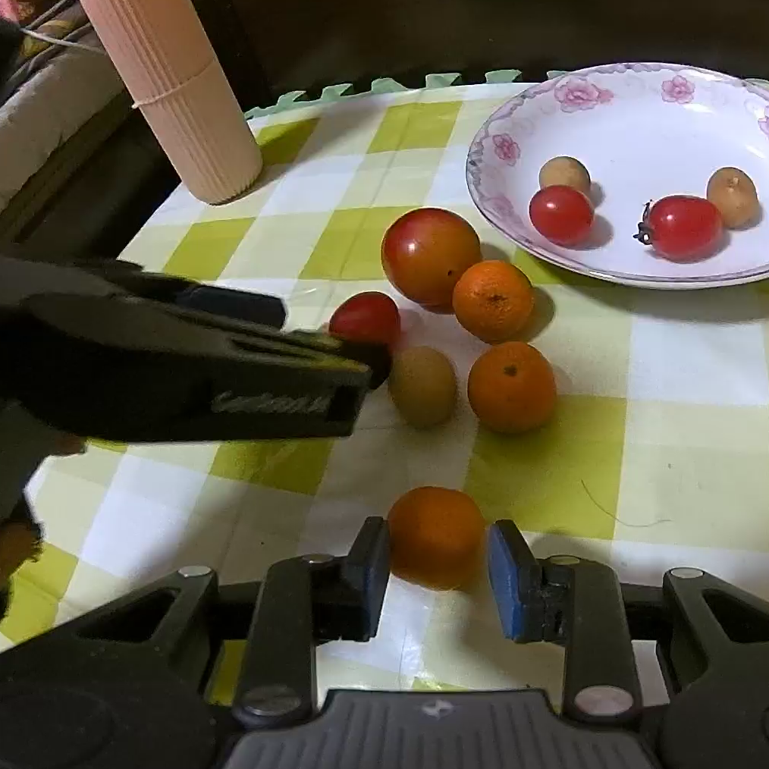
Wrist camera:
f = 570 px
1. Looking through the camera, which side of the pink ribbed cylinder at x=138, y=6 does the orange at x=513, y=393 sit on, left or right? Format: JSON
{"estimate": "right"}
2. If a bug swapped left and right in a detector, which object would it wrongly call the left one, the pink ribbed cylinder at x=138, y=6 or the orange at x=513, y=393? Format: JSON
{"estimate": "the orange"}
